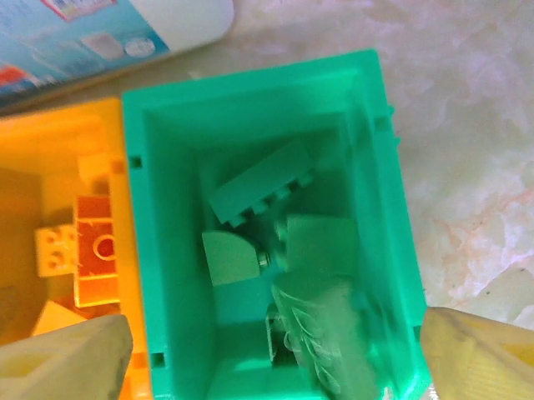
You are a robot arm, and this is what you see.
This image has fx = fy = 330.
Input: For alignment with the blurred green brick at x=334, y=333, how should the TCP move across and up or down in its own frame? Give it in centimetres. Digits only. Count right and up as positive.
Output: 2.7, -4.3
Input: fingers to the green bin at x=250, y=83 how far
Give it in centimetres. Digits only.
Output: 10.8
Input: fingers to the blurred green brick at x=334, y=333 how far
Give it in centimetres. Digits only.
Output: 6.3
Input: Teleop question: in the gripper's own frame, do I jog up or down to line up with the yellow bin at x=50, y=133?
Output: up
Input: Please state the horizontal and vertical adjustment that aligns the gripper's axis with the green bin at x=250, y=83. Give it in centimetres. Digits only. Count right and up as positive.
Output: -1.0, 5.8
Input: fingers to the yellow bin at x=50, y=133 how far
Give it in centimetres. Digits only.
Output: 15.2
